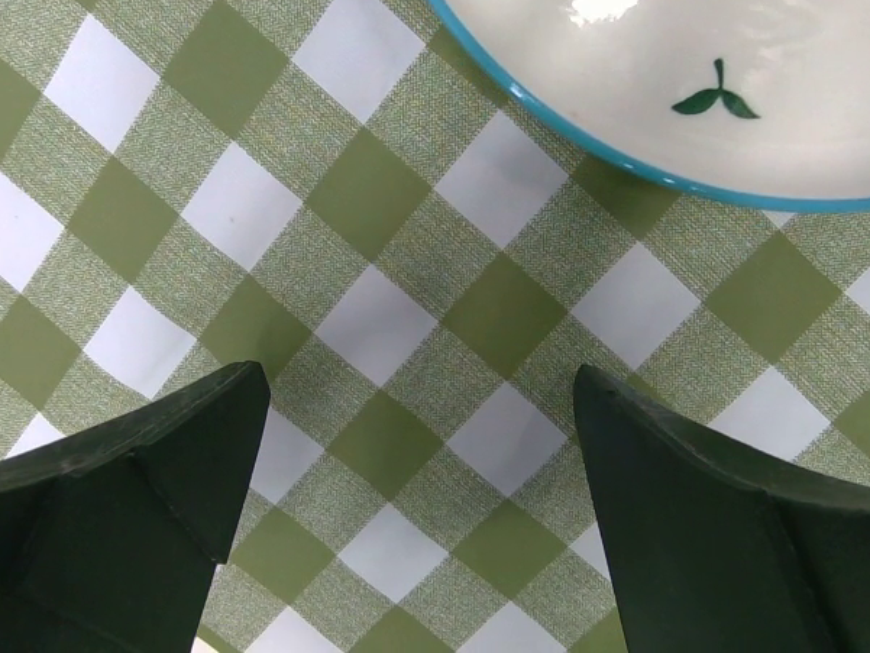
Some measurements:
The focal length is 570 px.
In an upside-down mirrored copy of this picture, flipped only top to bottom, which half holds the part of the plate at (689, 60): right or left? right
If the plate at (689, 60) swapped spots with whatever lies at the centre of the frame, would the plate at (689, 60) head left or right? left
